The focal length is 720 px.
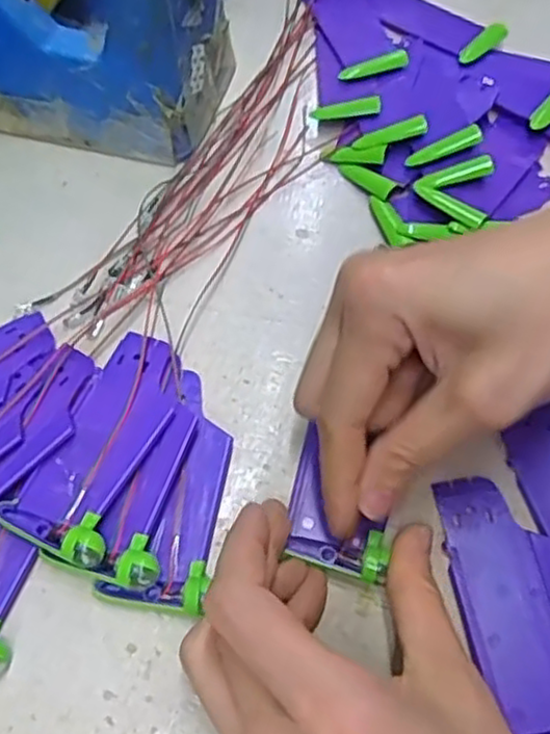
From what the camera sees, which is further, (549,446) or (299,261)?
(299,261)

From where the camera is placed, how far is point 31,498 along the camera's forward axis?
0.831 feet

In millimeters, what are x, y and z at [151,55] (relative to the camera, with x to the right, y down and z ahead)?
(-50, -124, 286)

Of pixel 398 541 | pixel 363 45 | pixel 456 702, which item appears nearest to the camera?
pixel 456 702

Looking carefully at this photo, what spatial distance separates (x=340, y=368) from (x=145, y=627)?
0.11m

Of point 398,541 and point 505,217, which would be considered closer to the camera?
point 398,541

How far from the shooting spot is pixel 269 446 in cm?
27.6

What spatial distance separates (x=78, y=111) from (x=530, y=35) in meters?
0.22

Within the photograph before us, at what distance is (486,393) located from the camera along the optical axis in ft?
0.70

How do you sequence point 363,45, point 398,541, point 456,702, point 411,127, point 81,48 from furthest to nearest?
point 363,45 > point 411,127 > point 81,48 > point 398,541 > point 456,702

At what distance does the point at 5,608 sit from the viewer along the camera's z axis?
9.46 inches

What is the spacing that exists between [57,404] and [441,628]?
0.506ft

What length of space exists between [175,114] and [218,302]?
82mm

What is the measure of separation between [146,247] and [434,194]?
123mm

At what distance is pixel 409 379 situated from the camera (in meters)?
0.24

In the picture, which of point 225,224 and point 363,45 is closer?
point 225,224

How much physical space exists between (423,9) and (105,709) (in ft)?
1.14

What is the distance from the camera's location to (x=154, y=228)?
1.035ft

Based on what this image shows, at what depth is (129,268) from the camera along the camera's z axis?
0.990 ft

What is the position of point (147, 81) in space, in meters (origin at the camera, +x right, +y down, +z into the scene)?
(-0.053, -0.118, 0.295)

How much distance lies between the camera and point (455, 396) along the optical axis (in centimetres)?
21.7

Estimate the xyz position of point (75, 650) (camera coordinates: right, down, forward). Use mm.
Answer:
(-68, 97, 242)

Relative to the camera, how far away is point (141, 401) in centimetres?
27.0
